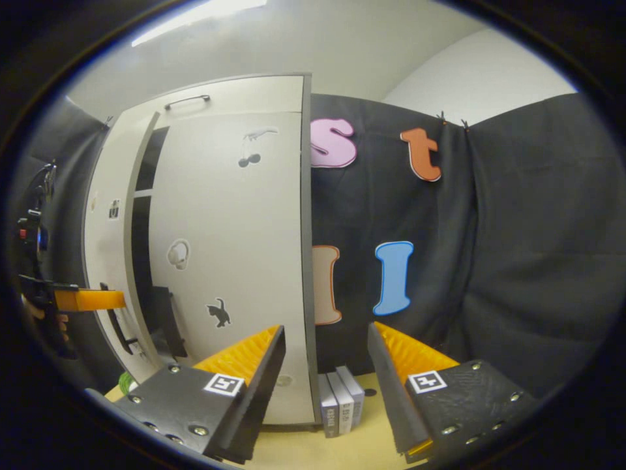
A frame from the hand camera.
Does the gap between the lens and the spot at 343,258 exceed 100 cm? no
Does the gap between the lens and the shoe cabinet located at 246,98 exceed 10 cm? yes
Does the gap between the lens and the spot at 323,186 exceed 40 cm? yes
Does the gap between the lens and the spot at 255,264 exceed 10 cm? yes
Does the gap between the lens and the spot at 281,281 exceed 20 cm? yes
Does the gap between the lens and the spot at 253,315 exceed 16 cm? yes
